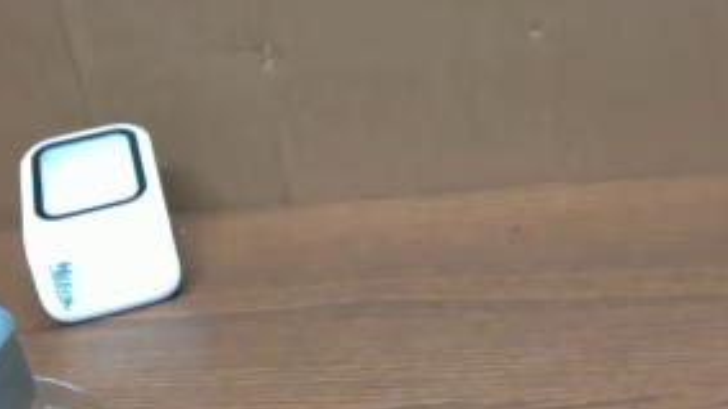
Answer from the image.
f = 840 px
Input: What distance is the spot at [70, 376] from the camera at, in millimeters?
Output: about 470 mm
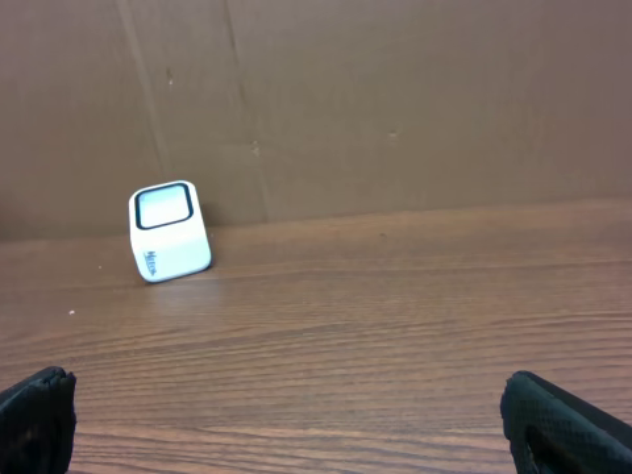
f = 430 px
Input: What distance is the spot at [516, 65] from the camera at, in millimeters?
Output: about 524 mm
